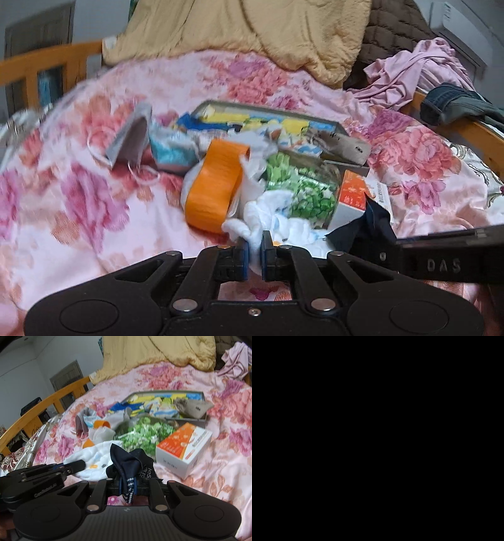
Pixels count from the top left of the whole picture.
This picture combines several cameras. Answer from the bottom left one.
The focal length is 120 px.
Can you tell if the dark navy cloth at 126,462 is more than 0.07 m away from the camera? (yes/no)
Yes
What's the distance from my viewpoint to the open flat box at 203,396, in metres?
0.367 m
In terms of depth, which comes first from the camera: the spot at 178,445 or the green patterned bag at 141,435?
The spot at 178,445
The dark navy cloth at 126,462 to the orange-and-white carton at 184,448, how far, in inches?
5.1 in
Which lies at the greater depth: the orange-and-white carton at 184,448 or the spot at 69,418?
The spot at 69,418
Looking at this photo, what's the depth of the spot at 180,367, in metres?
0.606 m
